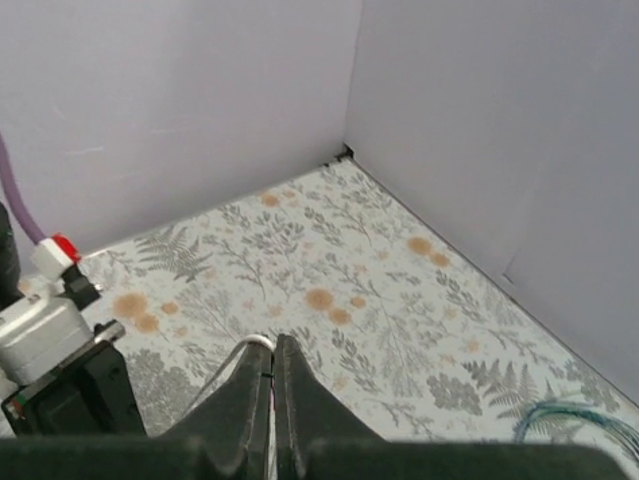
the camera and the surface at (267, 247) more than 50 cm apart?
Yes
